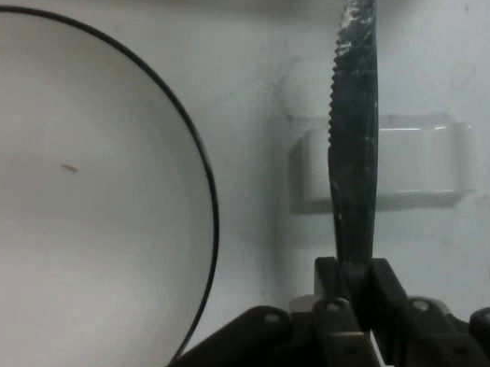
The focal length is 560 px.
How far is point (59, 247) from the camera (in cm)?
24.0
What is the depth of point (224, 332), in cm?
12.6
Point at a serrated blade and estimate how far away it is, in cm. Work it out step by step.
Location: (354, 105)
Opposite edges: (330, 116), (377, 117)
Span in pixels = √((377 - 330)² + (117 - 116)²) = 47 px
Physical span ≈ 1.4 cm
Distance = focal length × physical span / span in pixels = 560 × 1.4 / 47 = 16.7 cm
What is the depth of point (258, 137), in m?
0.25
